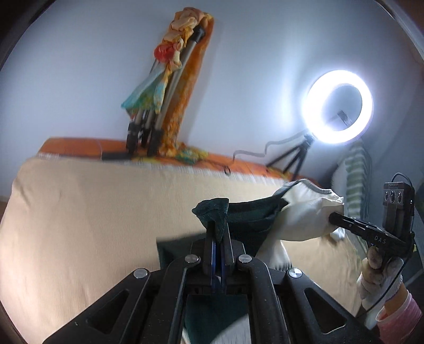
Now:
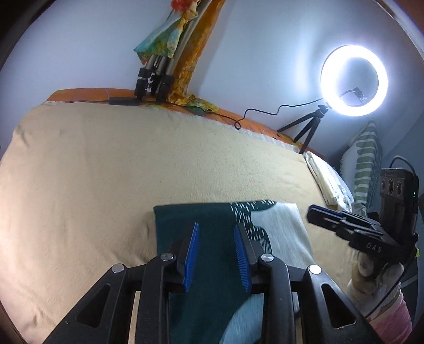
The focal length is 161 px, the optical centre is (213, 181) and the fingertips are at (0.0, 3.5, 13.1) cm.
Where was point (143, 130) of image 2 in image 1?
[139, 192]
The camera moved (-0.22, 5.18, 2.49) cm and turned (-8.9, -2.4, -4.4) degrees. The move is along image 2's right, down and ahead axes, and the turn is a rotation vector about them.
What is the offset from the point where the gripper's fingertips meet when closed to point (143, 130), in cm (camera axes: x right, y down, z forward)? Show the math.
In image 1: (139, 192)
Lens distortion: too large to triangulate
Estimated depth ≈ 23.5 cm
Right of the camera ≈ -11.4 cm
Down from the camera ≈ -8.5 cm
From the fingertips = (right, down, depth) - fingertips = (-11.4, -8.5, 23.5) - (0.0, 3.5, 13.1) = (-11.4, -12.0, 10.4) cm
Between the fingers? no
